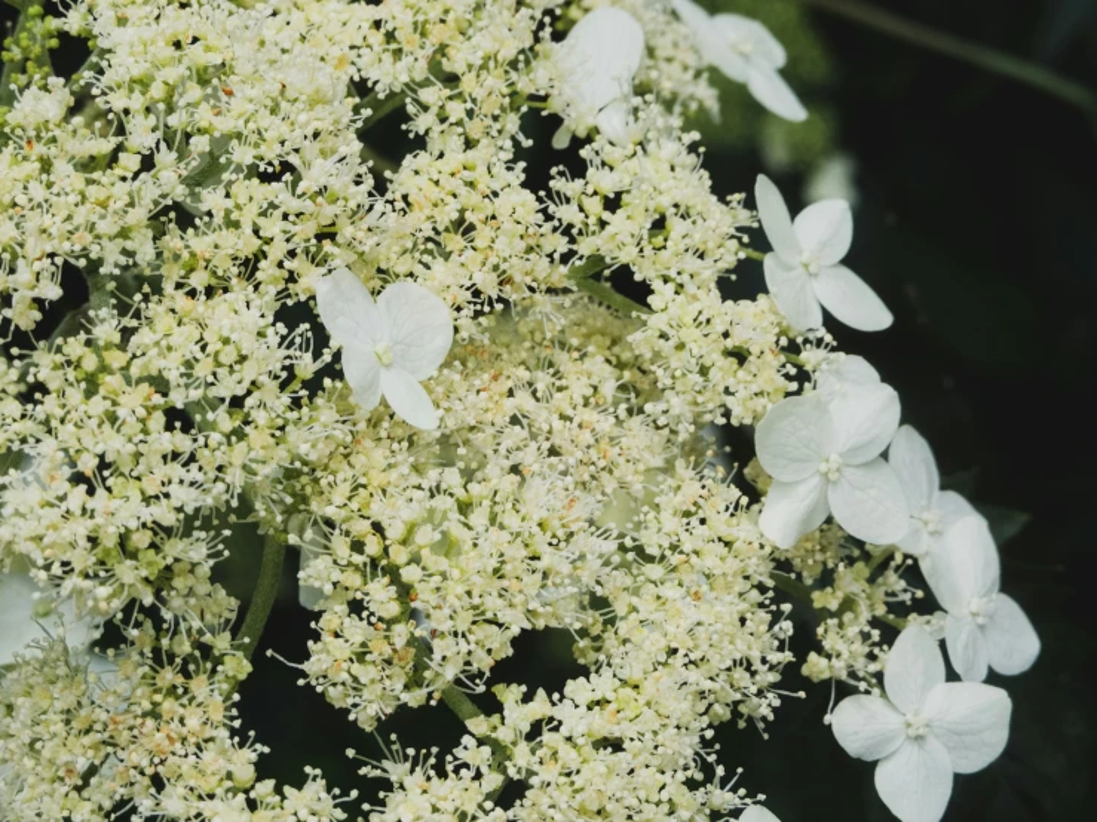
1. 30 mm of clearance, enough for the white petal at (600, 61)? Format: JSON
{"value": true}
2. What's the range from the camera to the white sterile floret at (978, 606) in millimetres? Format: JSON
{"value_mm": 310}
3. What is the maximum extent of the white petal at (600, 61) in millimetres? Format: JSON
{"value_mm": 19}
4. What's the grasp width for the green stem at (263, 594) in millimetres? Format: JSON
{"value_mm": 3}
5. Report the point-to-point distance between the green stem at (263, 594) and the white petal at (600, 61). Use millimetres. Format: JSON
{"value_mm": 101}
